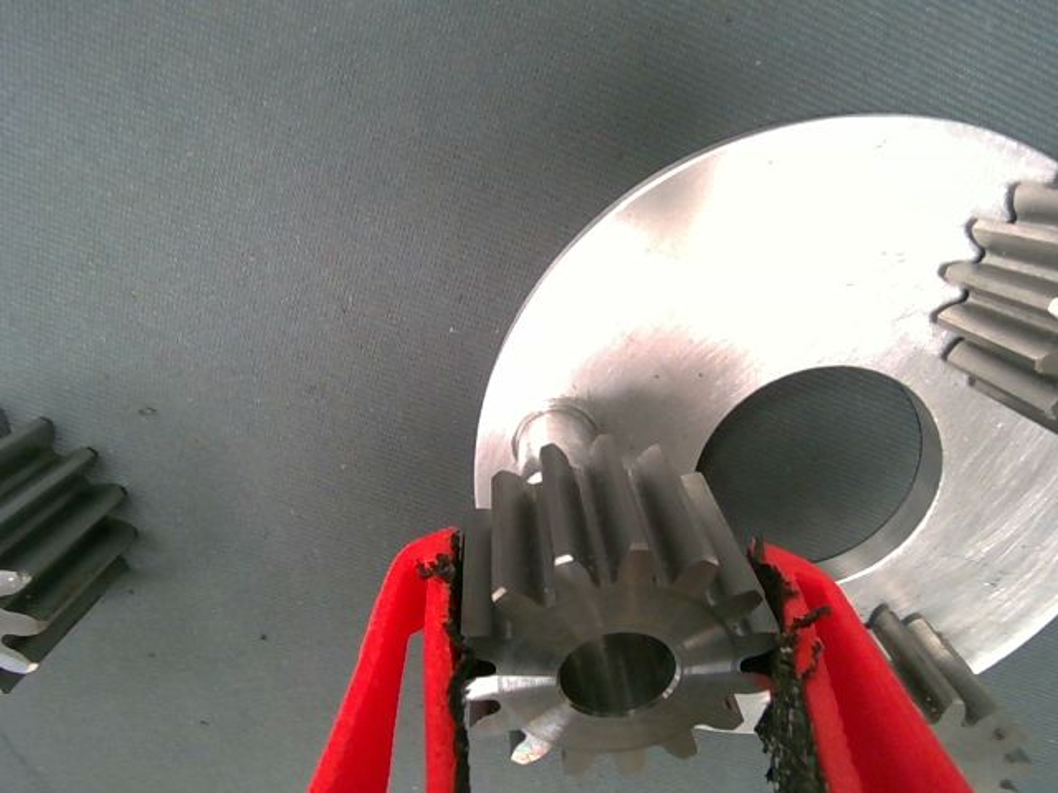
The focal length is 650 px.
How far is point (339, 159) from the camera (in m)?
0.12
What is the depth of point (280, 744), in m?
0.17
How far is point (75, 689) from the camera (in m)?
0.16
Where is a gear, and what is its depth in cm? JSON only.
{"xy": [615, 610], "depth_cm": 7.6}
